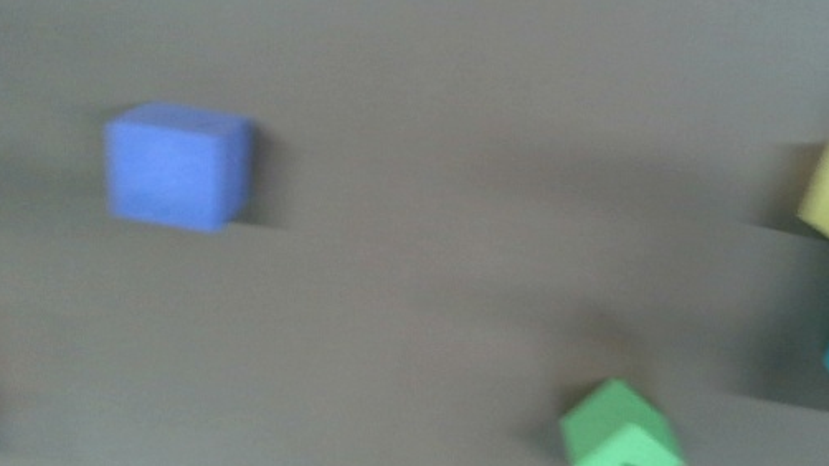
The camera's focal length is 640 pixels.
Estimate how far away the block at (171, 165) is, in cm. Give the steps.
Actual span ≈ 8.7 cm
Edges: (107, 156), (249, 176)
Apparent span = sqrt((249 - 107)^2 + (176 - 156)^2) = 143 px
Depth = focal length * actual span / apparent span = 640 * 8.7 / 143 = 38.9 cm
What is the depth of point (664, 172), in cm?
45.3
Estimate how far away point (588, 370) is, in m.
0.518
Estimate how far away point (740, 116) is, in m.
0.439
